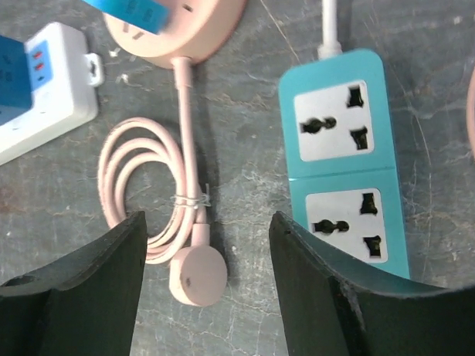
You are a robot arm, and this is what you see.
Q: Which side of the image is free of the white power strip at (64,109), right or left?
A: right
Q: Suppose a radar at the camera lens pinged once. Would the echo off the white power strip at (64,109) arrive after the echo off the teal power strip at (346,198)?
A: yes
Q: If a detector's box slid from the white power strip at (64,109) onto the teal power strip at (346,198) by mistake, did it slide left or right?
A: right
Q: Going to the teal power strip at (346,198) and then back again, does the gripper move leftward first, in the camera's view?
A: no
